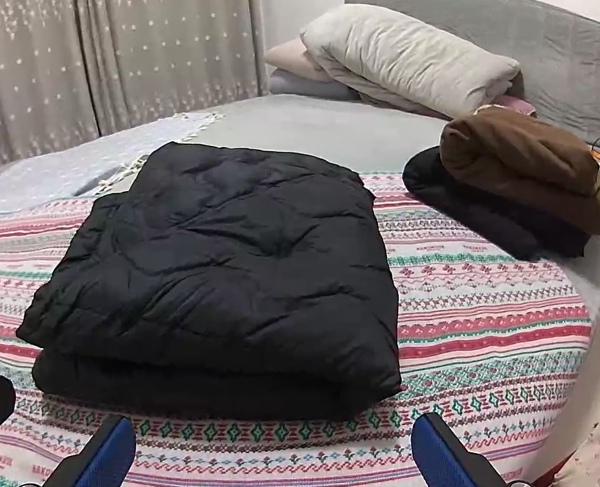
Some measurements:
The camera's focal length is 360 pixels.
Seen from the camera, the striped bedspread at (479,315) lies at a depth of 14 inches.
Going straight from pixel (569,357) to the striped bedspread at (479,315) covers 5 inches.
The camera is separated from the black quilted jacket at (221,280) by 11 inches.
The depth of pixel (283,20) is 97 inches.
